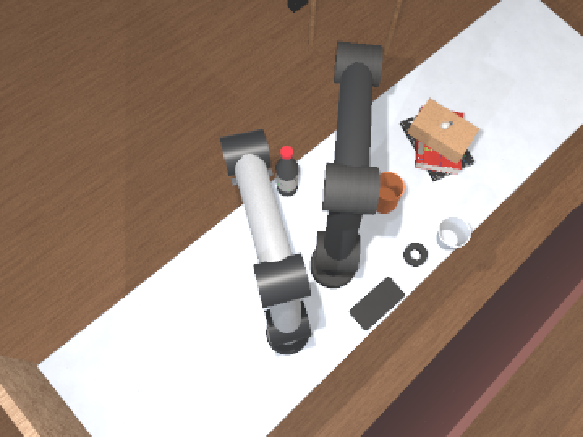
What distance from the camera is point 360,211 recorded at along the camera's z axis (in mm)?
1066

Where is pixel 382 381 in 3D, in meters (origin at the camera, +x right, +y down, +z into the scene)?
(0.371, 0.657, 2.186)

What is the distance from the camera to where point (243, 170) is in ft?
3.701

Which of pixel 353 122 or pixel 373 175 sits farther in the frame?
pixel 353 122

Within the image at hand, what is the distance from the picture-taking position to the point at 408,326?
2.258m

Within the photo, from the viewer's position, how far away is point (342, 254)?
50.64 inches

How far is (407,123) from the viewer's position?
1.626 metres

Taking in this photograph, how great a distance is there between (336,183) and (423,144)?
2.054 feet

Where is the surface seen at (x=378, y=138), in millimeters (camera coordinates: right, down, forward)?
(263, -244, 1625)

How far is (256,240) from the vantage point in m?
1.065

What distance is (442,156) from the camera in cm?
155.3

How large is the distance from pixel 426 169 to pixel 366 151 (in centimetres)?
53.0

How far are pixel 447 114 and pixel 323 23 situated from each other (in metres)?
1.454

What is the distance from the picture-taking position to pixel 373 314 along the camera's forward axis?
1.440m

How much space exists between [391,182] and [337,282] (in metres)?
0.327
